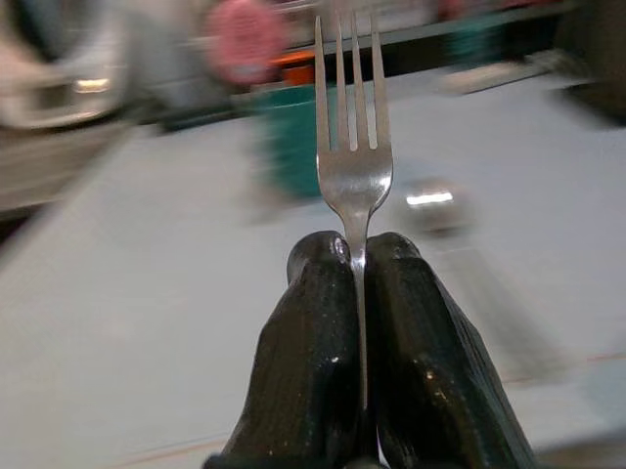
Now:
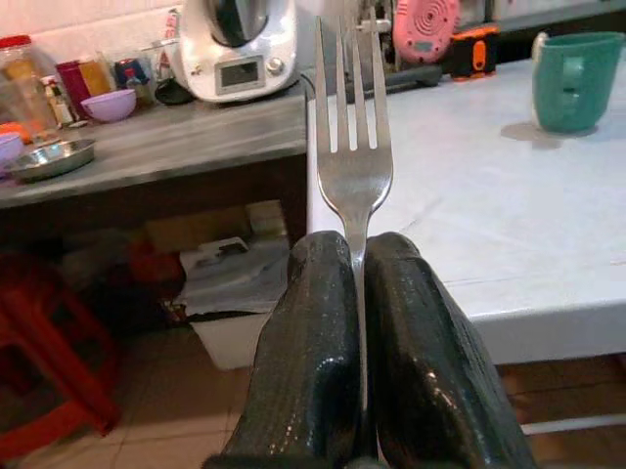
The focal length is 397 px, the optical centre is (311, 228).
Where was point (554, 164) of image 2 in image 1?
[250, 254]
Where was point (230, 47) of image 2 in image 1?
[47, 65]
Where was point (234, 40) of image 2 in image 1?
[49, 57]
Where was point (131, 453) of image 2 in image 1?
out of view
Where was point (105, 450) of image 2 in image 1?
out of view
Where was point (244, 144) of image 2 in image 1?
[4, 196]
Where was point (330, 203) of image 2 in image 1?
moved
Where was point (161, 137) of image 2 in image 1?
out of view
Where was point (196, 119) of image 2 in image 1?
[1, 151]
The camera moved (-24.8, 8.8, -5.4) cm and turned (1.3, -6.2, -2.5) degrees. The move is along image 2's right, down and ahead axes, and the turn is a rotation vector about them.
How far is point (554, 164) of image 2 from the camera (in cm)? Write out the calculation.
Match in image 1: (250, 254)
Lens distortion: small
With the camera's turn undone = (250, 254) rotated by (-1.3, 6.2, 2.5) degrees = (292, 261)
Disparity in x = 292 - 554 = -262 px
Pixels from centre = 292 - 311 = -19 px
Depth = (focal length * move right - pixels from centre * move ahead) / disparity = (397 * (-24.8) - (-19) * (-5.4)) / (-262) = (-9845.6 - 102.6) / (-262) = -9948.2 / (-262) = 38.0 cm
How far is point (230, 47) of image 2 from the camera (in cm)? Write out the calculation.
Match in image 1: (47, 65)
Lens distortion: small
With the camera's turn undone = (47, 65) rotated by (-1.3, 6.2, 2.5) degrees = (113, 75)
Disparity in x = 113 - 230 = -117 px
Pixels from centre = 113 - 311 = -198 px
Depth = (focal length * move right - pixels from centre * move ahead) / disparity = (397 * (-24.8) - (-198) * (-5.4)) / (-117) = (-9845.6 - 1069.2) / (-117) = -10914.8 / (-117) = 93.3 cm
